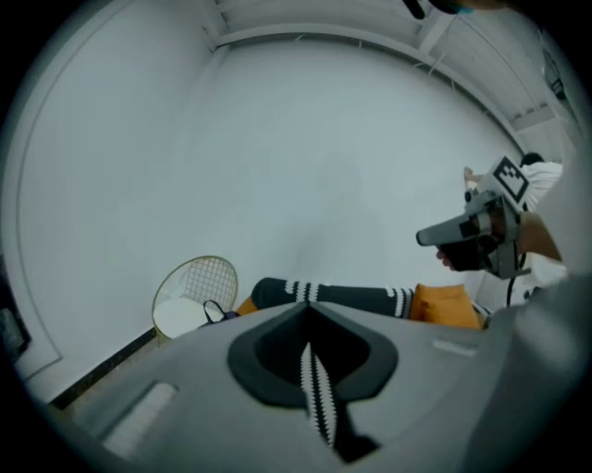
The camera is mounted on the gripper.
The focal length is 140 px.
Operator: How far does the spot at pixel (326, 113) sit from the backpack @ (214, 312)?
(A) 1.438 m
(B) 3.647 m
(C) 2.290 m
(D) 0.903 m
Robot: A
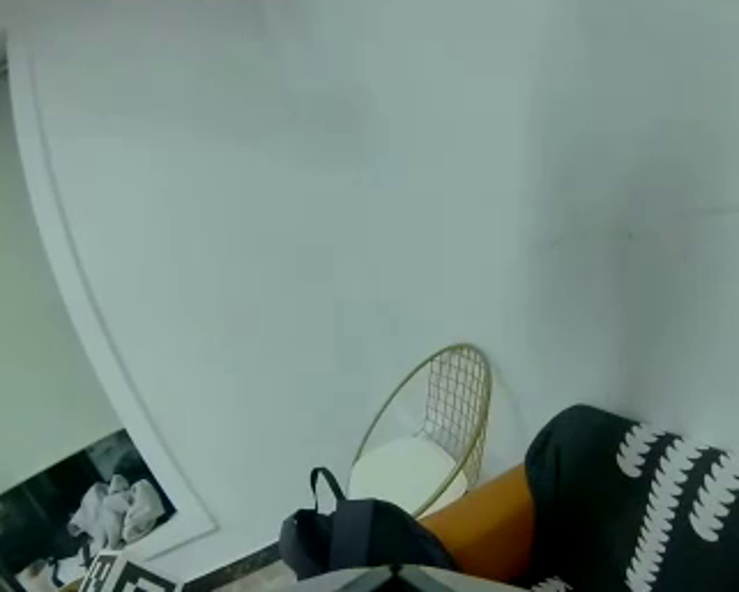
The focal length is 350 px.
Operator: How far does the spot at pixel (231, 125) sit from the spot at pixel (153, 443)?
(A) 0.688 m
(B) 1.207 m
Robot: B
